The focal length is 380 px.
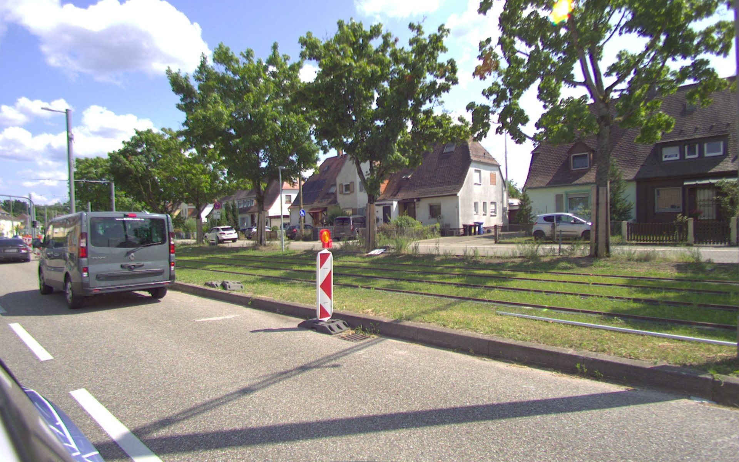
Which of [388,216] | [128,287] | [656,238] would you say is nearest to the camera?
[128,287]

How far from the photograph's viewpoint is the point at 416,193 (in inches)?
1327

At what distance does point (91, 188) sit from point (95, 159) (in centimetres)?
518

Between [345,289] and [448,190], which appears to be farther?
[448,190]

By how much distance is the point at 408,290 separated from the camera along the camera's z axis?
29.7 ft

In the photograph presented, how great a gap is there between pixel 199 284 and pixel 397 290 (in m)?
5.19

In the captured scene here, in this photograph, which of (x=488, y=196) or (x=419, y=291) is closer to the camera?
(x=419, y=291)

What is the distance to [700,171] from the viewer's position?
20.9 m

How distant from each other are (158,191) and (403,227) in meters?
28.8

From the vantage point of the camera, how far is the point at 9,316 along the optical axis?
7304 mm

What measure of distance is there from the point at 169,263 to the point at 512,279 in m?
8.13

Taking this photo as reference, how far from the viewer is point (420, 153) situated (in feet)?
69.0

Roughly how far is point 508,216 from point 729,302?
103ft

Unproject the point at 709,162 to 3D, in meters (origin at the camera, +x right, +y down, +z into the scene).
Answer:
(19.07, -3.59, 21.17)

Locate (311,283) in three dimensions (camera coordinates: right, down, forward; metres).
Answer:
(-1.43, 1.42, 10.48)

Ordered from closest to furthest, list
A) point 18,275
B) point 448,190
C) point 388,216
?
point 18,275
point 448,190
point 388,216

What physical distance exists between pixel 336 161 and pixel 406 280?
37758mm

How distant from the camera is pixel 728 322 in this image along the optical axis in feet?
17.8

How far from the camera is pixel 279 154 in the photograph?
1033 inches

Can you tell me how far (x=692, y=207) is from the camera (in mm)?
21264

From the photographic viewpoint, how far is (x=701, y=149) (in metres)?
21.6

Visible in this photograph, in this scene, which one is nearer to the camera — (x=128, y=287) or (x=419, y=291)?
(x=128, y=287)

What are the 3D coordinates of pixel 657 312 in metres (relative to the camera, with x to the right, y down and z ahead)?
(4.66, 1.28, 6.10)
